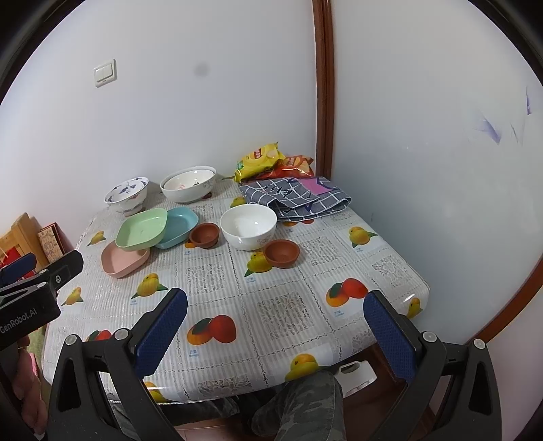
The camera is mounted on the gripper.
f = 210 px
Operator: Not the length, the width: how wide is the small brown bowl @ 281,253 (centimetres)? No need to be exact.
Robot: Approx. 7 centimetres
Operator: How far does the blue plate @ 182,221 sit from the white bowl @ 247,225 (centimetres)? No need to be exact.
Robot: Approx. 20 centimetres
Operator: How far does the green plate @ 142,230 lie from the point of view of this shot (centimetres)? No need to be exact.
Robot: Approx. 46 centimetres
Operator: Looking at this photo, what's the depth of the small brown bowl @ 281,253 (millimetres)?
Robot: Approx. 432 millimetres
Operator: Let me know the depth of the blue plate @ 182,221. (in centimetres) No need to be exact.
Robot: Approx. 54 centimetres
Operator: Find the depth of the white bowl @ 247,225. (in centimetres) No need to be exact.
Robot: Approx. 49 centimetres
